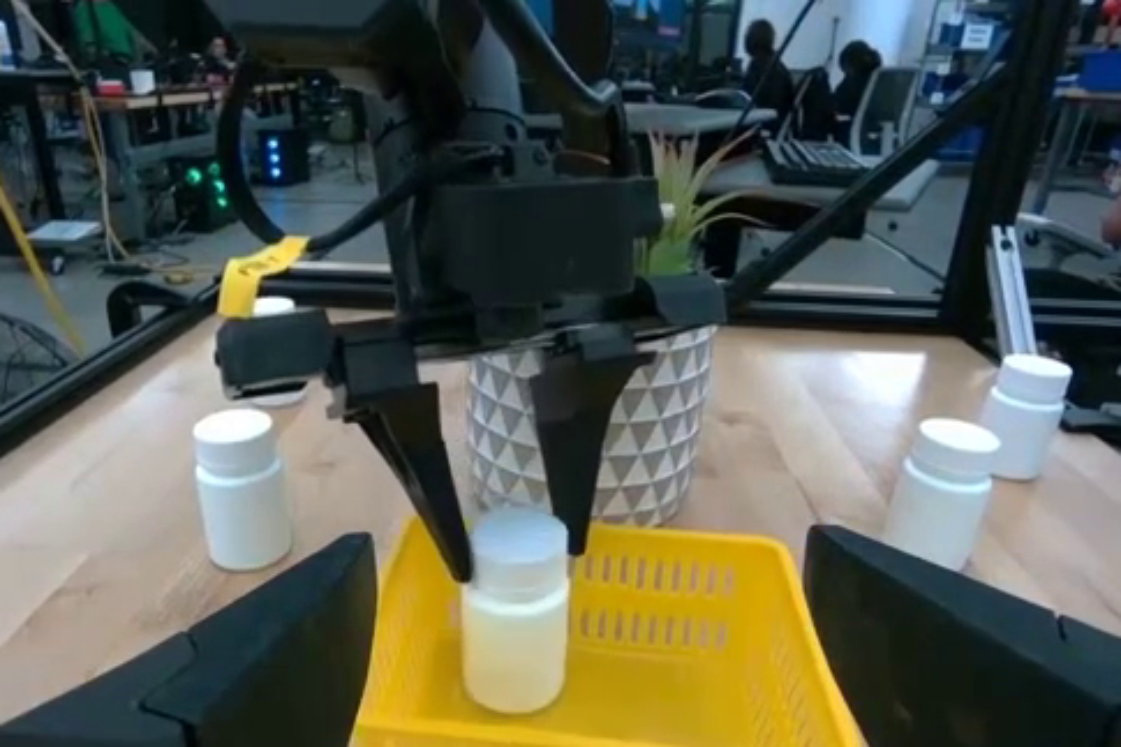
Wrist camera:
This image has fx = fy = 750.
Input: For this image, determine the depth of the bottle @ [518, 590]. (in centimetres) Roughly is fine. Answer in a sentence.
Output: The bottle @ [518, 590] appears at a camera distance of 26 cm.
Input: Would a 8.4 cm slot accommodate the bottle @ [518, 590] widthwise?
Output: Yes.
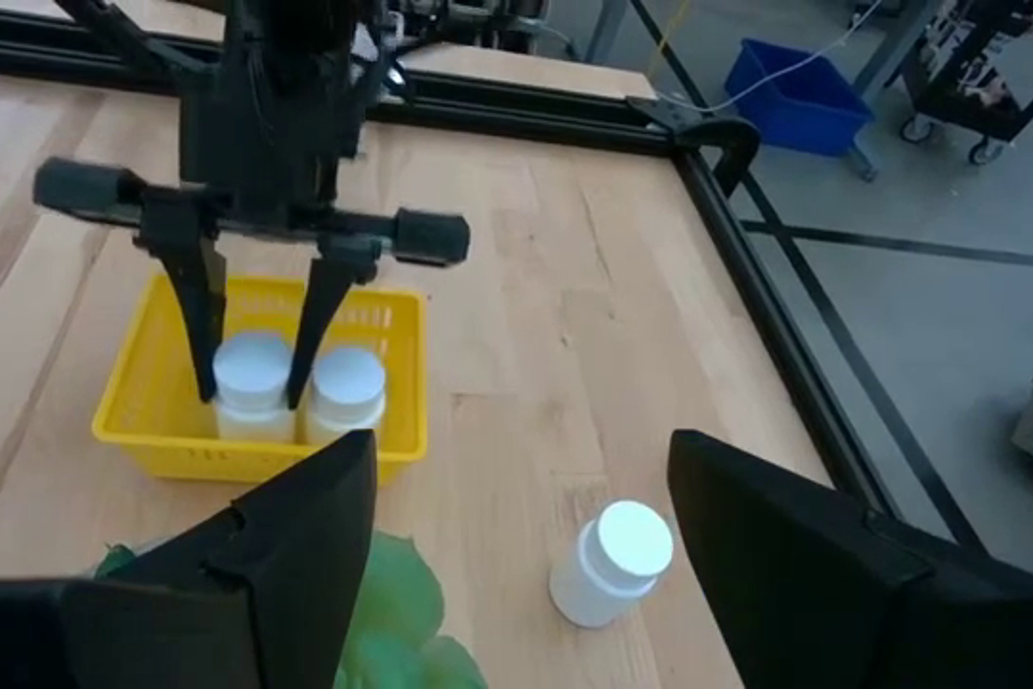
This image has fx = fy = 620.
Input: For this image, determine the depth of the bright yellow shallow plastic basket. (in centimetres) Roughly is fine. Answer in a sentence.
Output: The bright yellow shallow plastic basket appears at a camera distance of 33 cm.
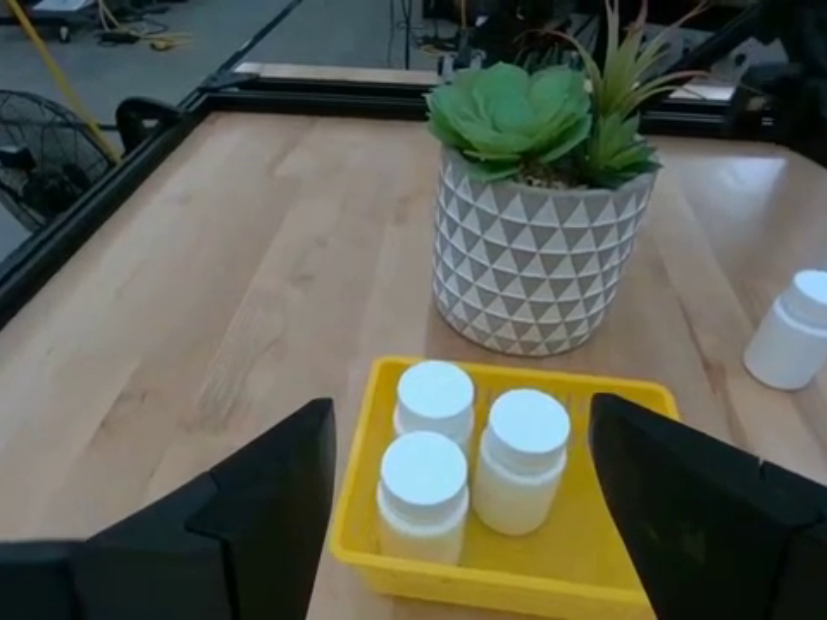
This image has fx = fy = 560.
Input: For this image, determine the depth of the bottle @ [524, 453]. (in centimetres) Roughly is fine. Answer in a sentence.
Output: The bottle @ [524, 453] appears at a camera distance of 23 cm.
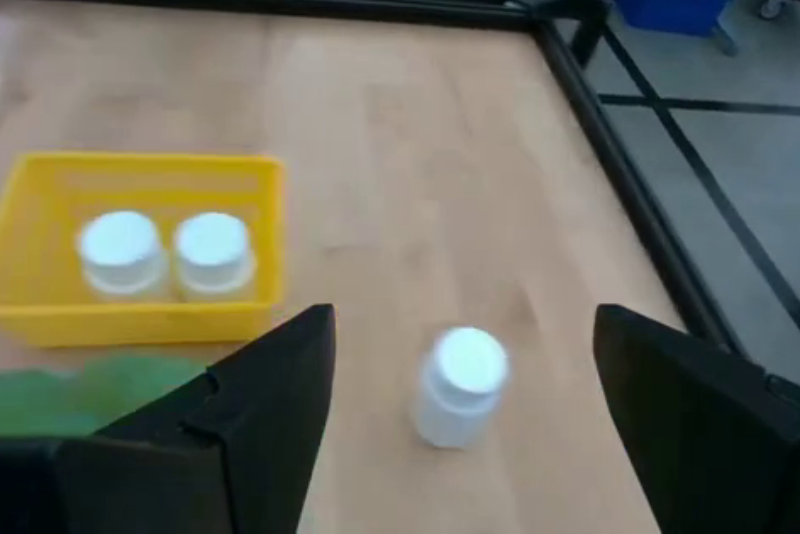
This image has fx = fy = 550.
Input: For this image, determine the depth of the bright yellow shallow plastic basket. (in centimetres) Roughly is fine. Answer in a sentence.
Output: The bright yellow shallow plastic basket appears at a camera distance of 31 cm.
